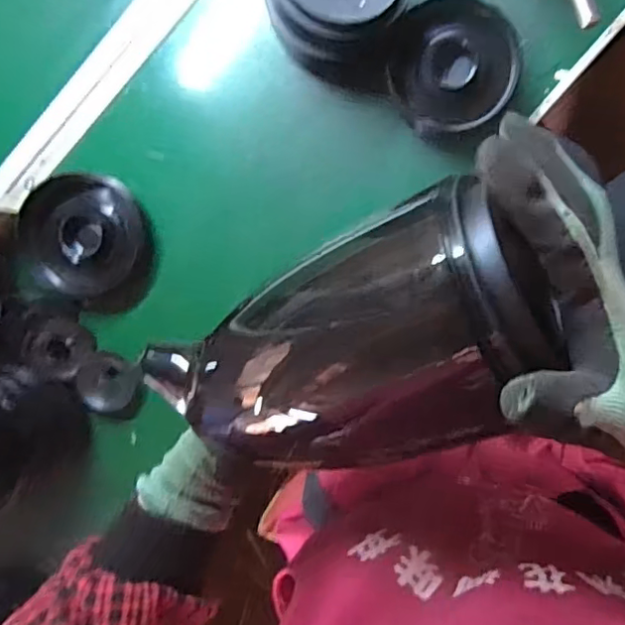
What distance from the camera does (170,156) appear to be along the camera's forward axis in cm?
63.2

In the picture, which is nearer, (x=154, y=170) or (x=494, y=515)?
(x=494, y=515)

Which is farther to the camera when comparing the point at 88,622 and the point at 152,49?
the point at 152,49

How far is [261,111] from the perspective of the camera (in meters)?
0.604

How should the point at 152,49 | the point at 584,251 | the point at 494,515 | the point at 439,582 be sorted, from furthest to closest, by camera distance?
the point at 152,49
the point at 494,515
the point at 439,582
the point at 584,251

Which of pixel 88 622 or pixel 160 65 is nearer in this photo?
pixel 88 622

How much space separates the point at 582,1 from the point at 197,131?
39.4cm

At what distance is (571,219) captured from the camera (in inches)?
8.80

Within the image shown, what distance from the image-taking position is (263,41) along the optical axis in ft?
1.921

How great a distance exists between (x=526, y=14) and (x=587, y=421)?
1.503 ft

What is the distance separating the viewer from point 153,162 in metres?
0.631

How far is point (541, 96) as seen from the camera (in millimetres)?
521

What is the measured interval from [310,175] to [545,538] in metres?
0.410

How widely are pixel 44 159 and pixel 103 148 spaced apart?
2.24 inches

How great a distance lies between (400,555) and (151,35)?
536 millimetres

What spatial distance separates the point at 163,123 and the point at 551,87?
1.289 feet

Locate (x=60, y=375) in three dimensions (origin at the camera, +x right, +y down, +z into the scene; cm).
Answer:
(-23.9, 5.9, 64.1)

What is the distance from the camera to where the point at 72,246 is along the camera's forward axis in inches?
24.71

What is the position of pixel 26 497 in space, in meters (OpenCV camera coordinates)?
(-0.319, 0.212, 0.771)

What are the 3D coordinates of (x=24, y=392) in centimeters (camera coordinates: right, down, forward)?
(-26.5, 7.3, 62.9)

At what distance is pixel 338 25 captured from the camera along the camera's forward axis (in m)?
0.492

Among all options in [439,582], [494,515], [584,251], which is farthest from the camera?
[494,515]

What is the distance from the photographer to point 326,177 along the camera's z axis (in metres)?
0.593
